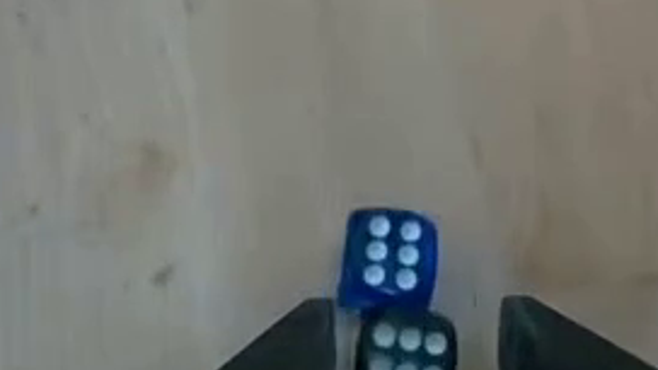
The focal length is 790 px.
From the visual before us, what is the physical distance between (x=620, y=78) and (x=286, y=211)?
65 mm

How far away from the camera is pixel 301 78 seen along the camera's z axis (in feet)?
0.442

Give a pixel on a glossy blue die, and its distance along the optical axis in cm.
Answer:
(393, 257), 11.1 cm

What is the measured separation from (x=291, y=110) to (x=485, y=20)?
0.040 meters

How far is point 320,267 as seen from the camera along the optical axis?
0.405 ft

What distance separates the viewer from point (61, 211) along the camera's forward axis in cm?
12.4

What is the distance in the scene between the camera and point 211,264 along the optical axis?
0.122 meters

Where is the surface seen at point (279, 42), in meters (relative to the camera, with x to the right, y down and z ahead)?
(-0.009, -0.025, 0.137)

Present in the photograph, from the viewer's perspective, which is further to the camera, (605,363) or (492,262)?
(492,262)

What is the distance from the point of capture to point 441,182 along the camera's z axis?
130 mm

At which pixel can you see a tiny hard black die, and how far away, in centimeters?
(407, 361), 10.5 centimeters

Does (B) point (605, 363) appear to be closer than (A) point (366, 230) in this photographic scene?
Yes

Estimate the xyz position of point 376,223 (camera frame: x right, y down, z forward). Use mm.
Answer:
(7, 6, 112)

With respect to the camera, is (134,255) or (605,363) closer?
(605,363)

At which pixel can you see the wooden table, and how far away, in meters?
(59, 110), 0.130 meters

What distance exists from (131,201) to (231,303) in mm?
23

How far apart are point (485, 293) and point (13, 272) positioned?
0.073 meters

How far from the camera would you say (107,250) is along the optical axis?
0.122m

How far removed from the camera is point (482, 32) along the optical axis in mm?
140

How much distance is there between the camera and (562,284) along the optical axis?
0.411 feet
